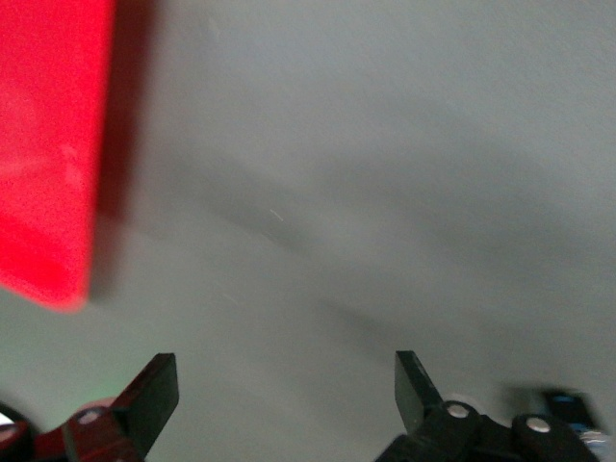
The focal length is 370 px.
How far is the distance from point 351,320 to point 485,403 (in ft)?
0.398

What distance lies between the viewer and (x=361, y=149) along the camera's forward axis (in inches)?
8.70

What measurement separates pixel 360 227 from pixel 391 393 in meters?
0.146

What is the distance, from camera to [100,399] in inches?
15.66

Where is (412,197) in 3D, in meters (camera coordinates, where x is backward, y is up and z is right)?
(-0.226, 0.023, 0.062)

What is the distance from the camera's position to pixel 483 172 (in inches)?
8.29

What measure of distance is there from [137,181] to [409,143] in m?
0.189

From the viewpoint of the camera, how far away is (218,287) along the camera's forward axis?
0.292 metres

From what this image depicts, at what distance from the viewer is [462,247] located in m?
0.233

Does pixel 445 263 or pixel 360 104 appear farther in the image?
pixel 445 263

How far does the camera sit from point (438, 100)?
20.0 centimetres

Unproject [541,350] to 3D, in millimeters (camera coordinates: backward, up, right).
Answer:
(-250, -78, 156)

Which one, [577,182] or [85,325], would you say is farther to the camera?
[85,325]

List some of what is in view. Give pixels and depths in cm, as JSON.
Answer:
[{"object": "red tray", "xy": [48, 144], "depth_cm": 27.0}]

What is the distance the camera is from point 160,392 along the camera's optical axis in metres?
0.135

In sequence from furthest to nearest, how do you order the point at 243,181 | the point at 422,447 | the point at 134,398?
the point at 243,181 > the point at 134,398 > the point at 422,447

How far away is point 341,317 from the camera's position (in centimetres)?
27.7

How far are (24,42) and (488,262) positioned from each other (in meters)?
0.330
